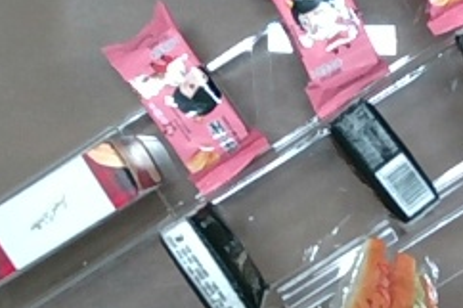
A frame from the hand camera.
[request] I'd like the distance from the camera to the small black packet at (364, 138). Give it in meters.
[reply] 0.421m from the camera.
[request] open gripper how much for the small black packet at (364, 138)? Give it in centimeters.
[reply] 2.9cm or so.
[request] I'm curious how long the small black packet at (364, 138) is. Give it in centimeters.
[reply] Best guess, 7.5cm.
